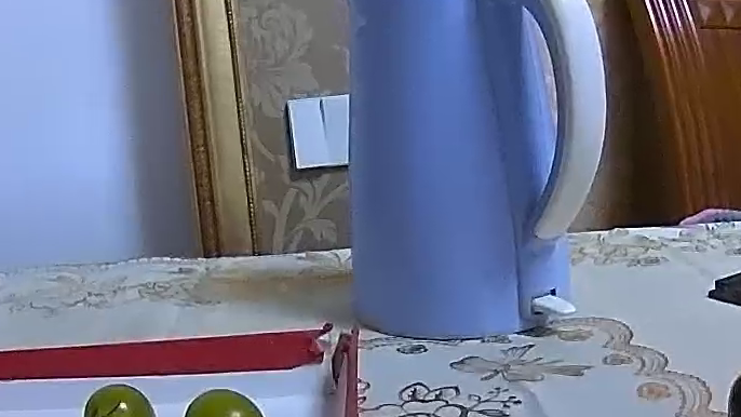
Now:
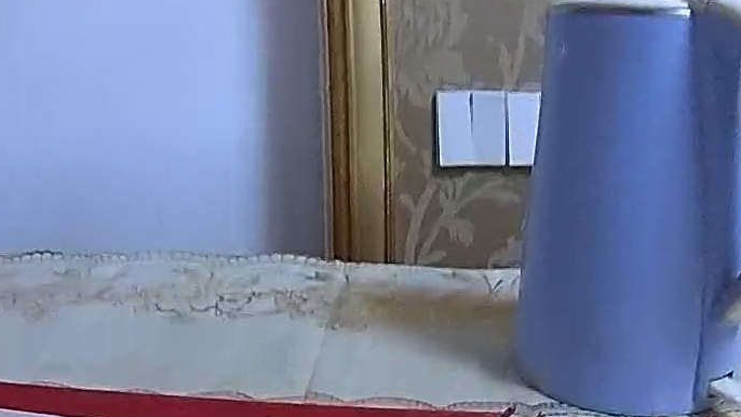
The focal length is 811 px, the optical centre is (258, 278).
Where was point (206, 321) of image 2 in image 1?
[76, 312]
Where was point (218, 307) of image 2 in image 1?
[86, 301]
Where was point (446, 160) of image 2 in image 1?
[302, 163]
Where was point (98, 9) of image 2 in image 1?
out of view
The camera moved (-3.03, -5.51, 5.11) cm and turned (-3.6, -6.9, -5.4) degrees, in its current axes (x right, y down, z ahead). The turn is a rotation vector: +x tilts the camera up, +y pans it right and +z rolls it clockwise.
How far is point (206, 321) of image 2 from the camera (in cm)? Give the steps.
Match in image 1: (76, 312)
Lens distortion: small
Corrected for the turn = (76, 312) rotated by (3.6, 6.9, 5.4) degrees = (176, 248)
Parallax in y = 248 - 321 = -73 px
Pixels from centre = 248 - 278 = -30 px
Depth = (focal length · move down - pixels from centre · move ahead) / parallax = (811 · (-5.51) - (-30) · 5.11) / (-73) = (-4468.61 - (-153.3)) / (-73) = -4315.31 / (-73) = 59.1 cm
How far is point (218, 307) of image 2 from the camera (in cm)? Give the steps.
Match in image 1: (86, 301)
Lens distortion: small
Corrected for the turn = (86, 301) rotated by (3.6, 6.9, 5.4) degrees = (187, 239)
Parallax in y = 239 - 307 = -68 px
Pixels from centre = 239 - 278 = -39 px
Depth = (focal length · move down - pixels from centre · move ahead) / parallax = (811 · (-5.51) - (-39) · 5.11) / (-68) = (-4468.61 - (-199.29)) / (-68) = -4269.32 / (-68) = 62.8 cm
